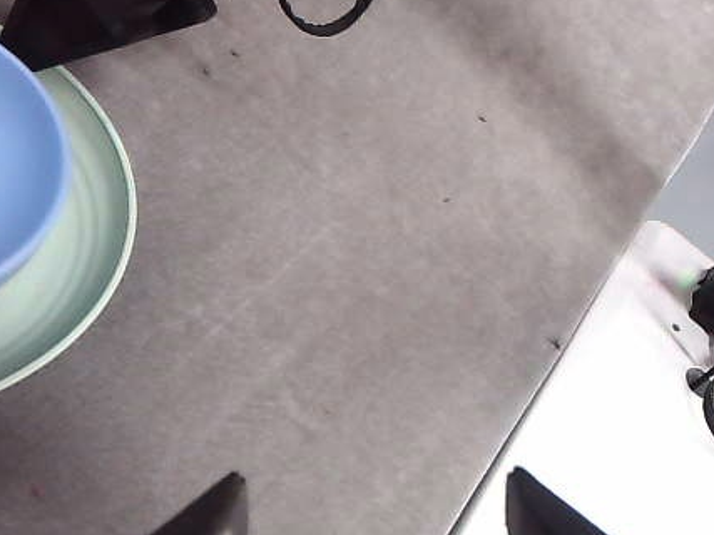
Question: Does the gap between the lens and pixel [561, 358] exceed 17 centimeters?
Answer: Yes

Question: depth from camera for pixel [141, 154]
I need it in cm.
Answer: The depth is 38.5 centimeters.

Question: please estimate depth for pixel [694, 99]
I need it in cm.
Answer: Its depth is about 61.7 centimeters.

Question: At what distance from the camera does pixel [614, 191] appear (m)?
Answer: Pixel [614, 191] sits about 0.520 meters away.

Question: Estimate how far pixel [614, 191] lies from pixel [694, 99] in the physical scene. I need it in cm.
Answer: Looks like 16.0 centimeters.

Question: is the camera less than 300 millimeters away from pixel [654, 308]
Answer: No

